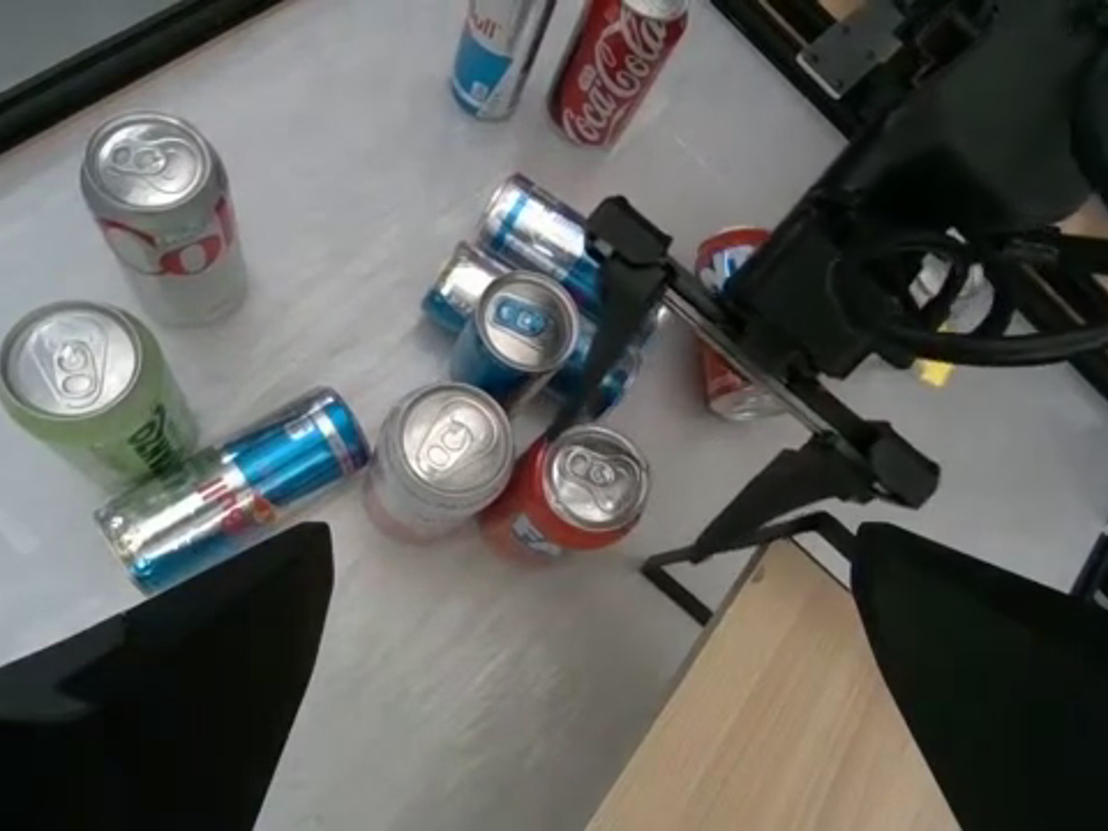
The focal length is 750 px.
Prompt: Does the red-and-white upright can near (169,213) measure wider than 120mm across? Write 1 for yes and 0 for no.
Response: 0

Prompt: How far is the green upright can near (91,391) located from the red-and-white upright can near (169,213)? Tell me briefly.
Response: roughly 90mm

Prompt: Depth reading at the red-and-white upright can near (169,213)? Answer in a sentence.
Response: The camera is 341mm from the red-and-white upright can near (169,213).

